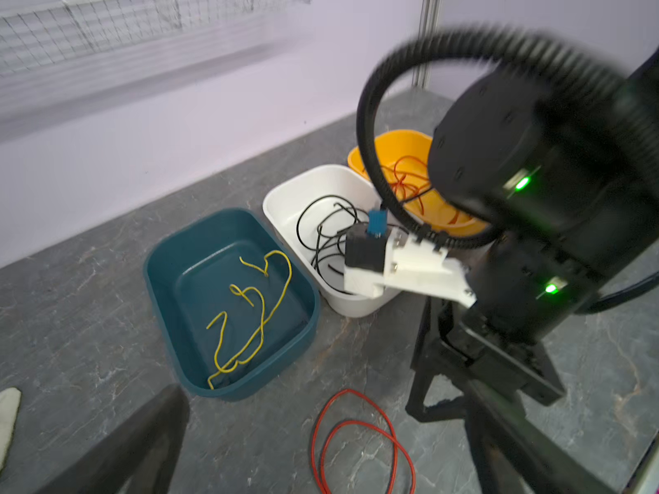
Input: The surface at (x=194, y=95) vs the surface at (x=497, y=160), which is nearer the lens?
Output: the surface at (x=497, y=160)
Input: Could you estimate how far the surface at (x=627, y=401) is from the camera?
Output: 29.6 centimetres
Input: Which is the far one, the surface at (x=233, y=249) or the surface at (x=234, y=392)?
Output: the surface at (x=233, y=249)
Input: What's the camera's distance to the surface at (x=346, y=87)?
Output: 73.8 centimetres
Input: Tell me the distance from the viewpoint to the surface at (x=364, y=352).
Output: 34.1 centimetres
